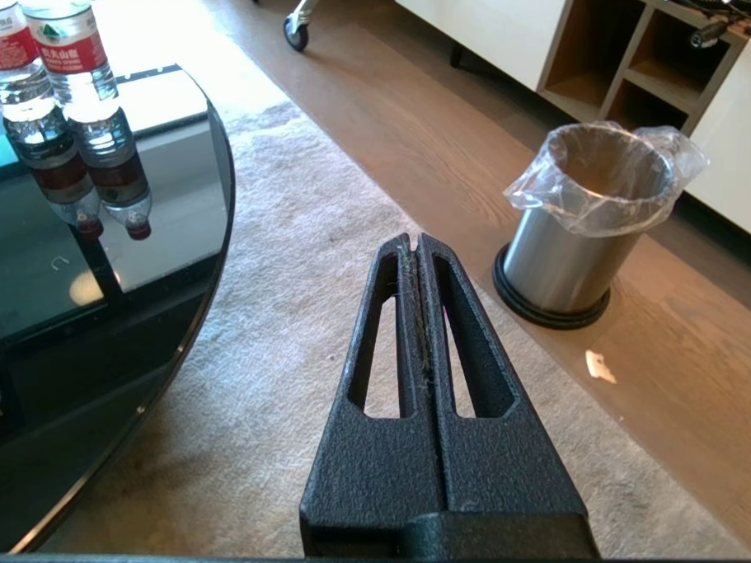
1. Camera distance of the grey rug at 196,497?
a: 47 cm
b: 77 cm
b
2. Camera distance of the trash bin at 628,167?
a: 91 cm
b: 61 cm
a
3. Can u tell how long the trash bin at 628,167 is
a: 77 cm
b: 38 cm
b
